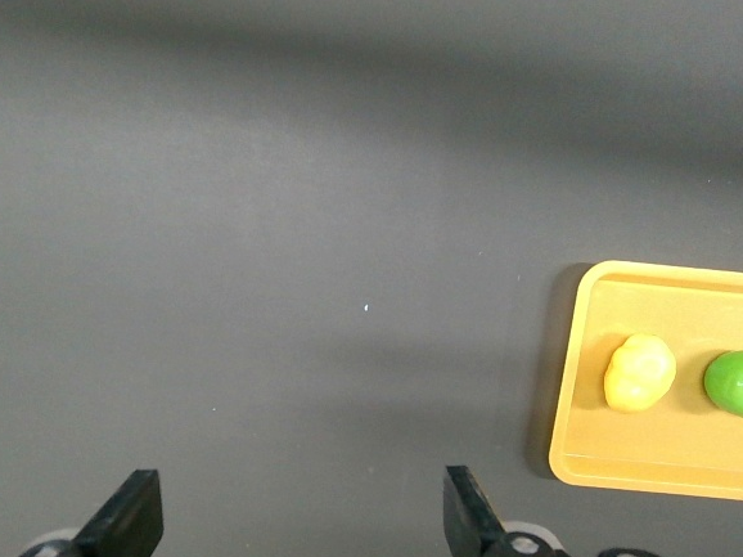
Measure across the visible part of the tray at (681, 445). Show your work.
Actual size ≈ 27.0 cm
Edge pixels: (644, 491), (665, 265)
Size in the image = √((665 − 644)² + (491 − 265)²) = 227 px
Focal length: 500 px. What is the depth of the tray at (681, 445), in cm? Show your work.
Distance = focal length × actual size / size in the image = 500 × 27.0 / 227 = 59.5 cm
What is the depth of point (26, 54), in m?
0.538
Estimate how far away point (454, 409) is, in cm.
60.0
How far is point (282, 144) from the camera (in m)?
0.552
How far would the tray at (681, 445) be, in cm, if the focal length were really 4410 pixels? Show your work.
Distance = focal length × actual size / size in the image = 4410 × 27.0 / 227 = 524.5 cm
